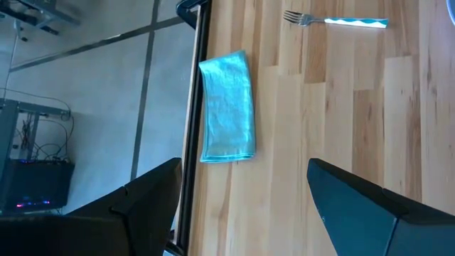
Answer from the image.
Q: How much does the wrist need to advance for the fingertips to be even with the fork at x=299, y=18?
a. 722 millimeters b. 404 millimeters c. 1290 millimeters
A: b
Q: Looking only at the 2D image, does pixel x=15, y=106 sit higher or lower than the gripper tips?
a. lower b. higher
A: b
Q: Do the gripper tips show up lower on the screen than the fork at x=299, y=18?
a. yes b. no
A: a
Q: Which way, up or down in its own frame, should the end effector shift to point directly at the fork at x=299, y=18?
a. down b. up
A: b
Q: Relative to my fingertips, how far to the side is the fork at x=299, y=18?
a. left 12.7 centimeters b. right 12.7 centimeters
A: b
